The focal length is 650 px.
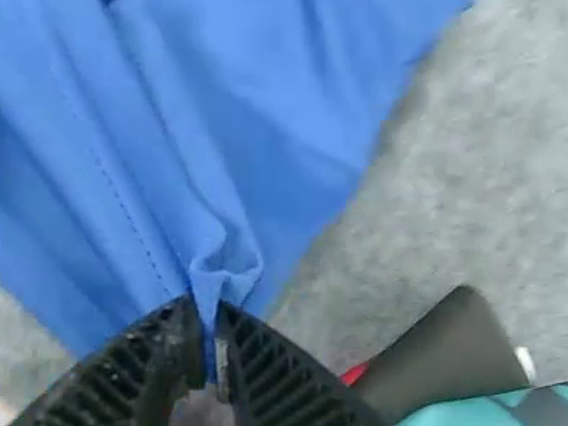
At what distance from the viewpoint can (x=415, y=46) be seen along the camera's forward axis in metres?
0.23

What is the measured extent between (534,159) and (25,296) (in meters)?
0.21

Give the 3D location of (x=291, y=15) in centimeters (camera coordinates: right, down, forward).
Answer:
(0.2, -6.7, 22.5)

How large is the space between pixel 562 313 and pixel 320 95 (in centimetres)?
16.0

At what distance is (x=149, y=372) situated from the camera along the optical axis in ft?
0.36

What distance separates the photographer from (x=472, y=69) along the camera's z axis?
270 millimetres

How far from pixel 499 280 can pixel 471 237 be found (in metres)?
0.03

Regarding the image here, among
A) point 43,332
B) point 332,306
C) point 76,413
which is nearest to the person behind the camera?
point 76,413

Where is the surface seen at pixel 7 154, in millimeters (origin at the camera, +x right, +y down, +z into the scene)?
(-88, -19, 202)

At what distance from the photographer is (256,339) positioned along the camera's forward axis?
121 mm

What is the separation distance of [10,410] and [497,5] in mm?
239

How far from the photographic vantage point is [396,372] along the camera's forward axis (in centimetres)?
24.1

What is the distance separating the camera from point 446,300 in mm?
263

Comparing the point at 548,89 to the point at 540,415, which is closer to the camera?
the point at 540,415

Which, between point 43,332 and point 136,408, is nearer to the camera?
point 136,408

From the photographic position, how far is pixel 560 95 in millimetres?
286

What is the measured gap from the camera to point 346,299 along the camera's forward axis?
0.26 meters

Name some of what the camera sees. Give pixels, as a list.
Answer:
- blue shirt [190, 102]
